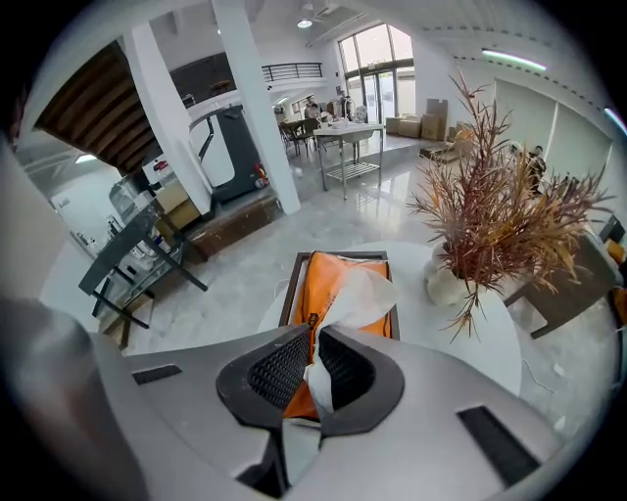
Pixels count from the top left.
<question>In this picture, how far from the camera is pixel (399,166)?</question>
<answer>2257mm</answer>
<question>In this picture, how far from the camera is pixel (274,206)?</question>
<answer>1589mm</answer>
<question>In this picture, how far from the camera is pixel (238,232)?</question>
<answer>1535mm</answer>
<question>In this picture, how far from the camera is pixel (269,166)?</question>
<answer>1303mm</answer>
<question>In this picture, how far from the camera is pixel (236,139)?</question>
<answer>1278mm</answer>
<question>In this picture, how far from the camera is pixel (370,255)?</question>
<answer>191mm</answer>
